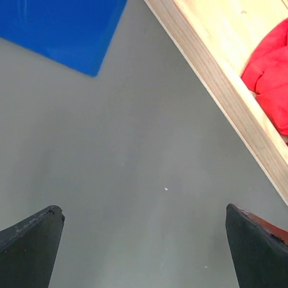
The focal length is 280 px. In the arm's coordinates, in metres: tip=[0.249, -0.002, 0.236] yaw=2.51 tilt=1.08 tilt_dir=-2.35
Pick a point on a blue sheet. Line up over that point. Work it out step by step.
Blue sheet: pixel (36, 29)
Going straight down, the gripper lands at: (97, 221)
Gap right in the picture ≈ -0.090 m
Gap up in the picture ≈ 0.249 m
Picture right, in the arm's axes = (cos(yaw), sin(yaw)) = (cos(2.51), sin(2.51)) = (-0.807, 0.590)
Picture up, in the arm's axes = (-sin(yaw), cos(yaw)) = (-0.590, -0.807)
Move = gap right · picture right + gap up · picture up = -0.090 · (-0.807, 0.590) + 0.249 · (-0.590, -0.807) = (-0.074, -0.254) m
Target = tip + move = (0.249, -0.002) + (-0.074, -0.254) = (0.175, -0.256) m
Length of the move = √((-0.074)² + (-0.254)²) = 0.265 m
Already lined up (within 0.02 m)? 0.265 ≥ 0.02, so no
